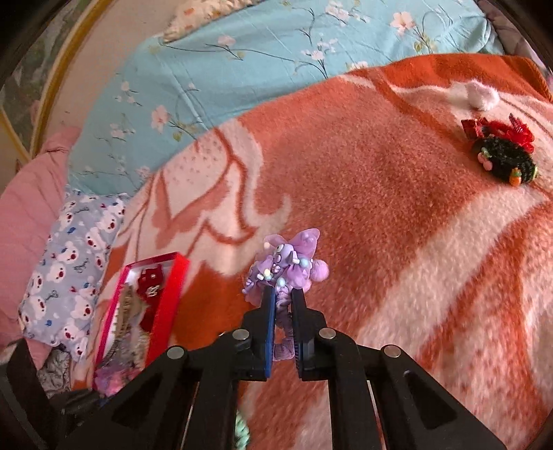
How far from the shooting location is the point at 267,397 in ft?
0.425

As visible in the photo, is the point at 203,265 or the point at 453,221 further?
the point at 203,265

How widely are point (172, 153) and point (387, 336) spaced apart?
1.809 feet

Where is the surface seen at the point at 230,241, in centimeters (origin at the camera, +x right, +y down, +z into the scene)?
(-6.5, 2.3, 29.9)

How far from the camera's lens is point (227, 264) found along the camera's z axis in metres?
0.277

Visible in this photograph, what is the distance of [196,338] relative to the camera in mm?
217

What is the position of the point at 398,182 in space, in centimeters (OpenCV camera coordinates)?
(11.7, -4.2, 17.9)

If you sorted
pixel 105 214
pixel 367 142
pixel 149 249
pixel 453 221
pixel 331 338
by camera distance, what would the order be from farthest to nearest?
pixel 105 214, pixel 149 249, pixel 367 142, pixel 453 221, pixel 331 338

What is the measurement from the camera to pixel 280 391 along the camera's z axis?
0.420 feet

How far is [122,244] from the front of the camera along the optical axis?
494mm

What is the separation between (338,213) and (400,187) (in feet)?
0.226

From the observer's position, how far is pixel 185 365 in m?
0.059

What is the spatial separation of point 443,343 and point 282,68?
463mm

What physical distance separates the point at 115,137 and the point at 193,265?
449 mm

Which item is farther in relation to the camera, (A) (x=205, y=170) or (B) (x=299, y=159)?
(A) (x=205, y=170)

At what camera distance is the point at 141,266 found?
1.157 feet

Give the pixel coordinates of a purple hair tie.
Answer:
(287, 266)

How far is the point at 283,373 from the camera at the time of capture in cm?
13.9
